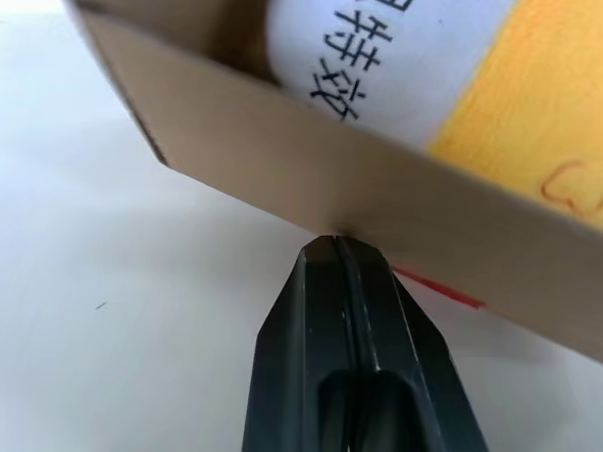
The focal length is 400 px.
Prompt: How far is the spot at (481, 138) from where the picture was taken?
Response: 7.6cm.

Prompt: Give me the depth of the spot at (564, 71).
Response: 7.3cm.

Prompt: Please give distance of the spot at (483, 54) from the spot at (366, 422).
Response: 6.8cm.

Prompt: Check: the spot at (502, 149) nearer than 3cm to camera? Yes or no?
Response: No.

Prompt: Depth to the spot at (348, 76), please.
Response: 7.9cm.

